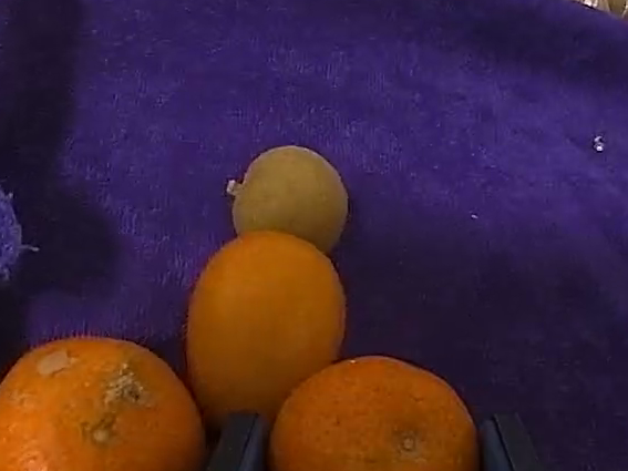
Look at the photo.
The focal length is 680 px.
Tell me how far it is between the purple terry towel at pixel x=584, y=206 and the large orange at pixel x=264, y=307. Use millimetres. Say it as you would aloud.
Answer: One hundred thirty-one millimetres.
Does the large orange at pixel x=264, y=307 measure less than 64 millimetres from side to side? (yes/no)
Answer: Yes.
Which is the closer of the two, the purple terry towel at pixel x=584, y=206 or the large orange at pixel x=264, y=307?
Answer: The large orange.
